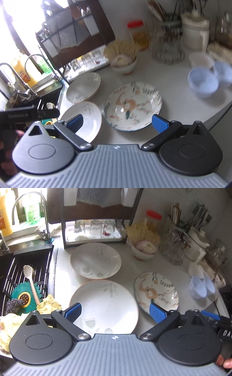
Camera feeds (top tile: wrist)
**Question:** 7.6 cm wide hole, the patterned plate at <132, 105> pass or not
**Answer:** No

